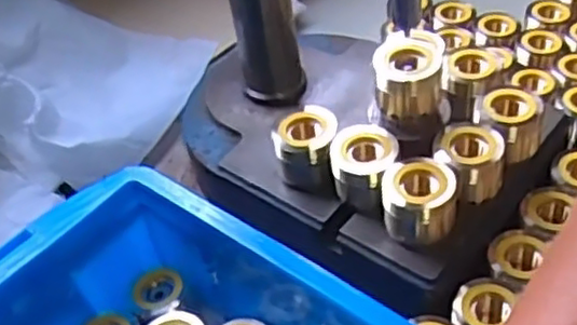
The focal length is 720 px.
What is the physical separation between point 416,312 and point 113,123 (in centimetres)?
28.7

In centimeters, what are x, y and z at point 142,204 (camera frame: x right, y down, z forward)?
(-8.8, 2.5, 44.3)

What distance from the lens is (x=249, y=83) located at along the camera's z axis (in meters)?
0.515

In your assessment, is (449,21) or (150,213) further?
(449,21)

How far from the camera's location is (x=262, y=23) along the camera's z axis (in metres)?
0.479

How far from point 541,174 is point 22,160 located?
37.7 centimetres

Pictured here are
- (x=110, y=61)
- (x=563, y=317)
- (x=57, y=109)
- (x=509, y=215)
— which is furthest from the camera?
(x=110, y=61)

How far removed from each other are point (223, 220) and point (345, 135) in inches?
3.68

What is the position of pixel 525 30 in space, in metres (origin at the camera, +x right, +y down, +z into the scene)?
(0.199, -0.110, 0.599)

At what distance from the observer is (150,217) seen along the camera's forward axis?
45.0 cm

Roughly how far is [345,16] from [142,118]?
0.840 ft

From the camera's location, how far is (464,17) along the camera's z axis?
62.1 cm

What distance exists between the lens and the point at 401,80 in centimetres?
41.6

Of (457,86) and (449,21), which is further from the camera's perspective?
(449,21)

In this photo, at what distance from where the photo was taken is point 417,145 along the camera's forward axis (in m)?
0.440

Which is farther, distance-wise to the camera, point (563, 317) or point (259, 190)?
point (259, 190)

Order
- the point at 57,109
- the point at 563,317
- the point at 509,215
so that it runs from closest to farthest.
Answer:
the point at 563,317 → the point at 509,215 → the point at 57,109

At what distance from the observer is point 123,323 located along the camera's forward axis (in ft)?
1.457

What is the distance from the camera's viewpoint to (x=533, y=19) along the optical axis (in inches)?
24.02

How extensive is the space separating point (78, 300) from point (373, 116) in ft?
0.705

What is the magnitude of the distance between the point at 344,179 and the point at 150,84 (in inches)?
9.95

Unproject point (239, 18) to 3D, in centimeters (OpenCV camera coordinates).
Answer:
(-3.2, -9.5, 48.1)

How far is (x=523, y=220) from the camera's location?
0.443 m
